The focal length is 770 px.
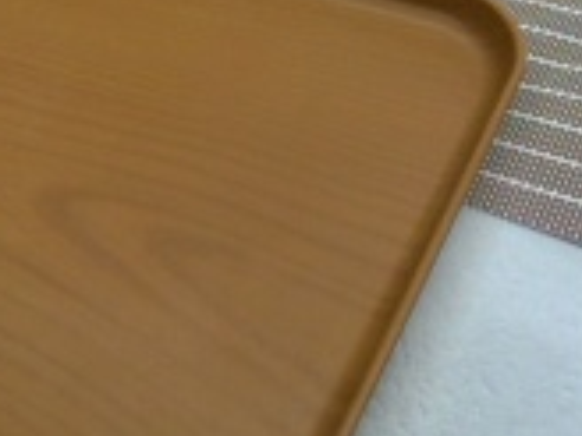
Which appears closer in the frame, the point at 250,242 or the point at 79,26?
the point at 250,242

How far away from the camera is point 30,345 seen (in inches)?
7.84

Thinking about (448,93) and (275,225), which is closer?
(275,225)

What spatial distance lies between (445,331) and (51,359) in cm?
10.3

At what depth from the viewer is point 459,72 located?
253 millimetres

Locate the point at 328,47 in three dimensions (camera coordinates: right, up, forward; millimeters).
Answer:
(11, 55, 262)

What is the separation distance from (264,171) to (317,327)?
5.4 cm

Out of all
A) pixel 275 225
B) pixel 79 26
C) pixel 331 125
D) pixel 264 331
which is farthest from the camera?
pixel 79 26

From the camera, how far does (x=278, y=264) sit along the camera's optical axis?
0.700 ft

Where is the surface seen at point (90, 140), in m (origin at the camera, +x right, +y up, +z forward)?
(-0.064, 0.025, 0.241)

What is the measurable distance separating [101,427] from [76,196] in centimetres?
7.5

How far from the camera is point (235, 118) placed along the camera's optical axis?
245 mm

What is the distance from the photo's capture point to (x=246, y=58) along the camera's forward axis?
0.260m

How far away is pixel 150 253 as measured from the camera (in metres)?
0.216

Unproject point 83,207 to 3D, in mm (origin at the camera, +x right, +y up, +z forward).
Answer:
(-62, 3, 226)

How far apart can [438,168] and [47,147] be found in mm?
119

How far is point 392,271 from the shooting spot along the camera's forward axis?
0.695 feet

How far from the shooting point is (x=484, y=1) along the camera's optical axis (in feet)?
0.842

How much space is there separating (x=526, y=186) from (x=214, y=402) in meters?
0.110

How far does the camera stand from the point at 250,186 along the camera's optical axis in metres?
0.229

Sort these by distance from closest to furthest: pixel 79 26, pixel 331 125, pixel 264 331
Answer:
pixel 264 331
pixel 331 125
pixel 79 26

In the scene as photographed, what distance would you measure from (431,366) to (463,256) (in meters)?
0.035
